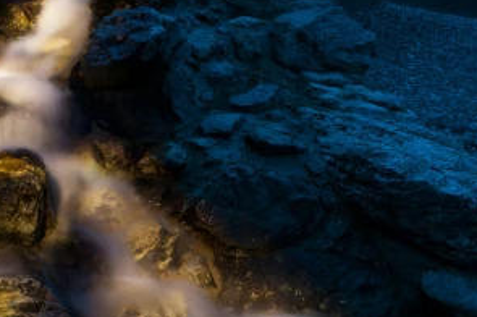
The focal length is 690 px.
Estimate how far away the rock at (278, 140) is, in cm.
428.1
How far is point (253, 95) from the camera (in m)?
4.695
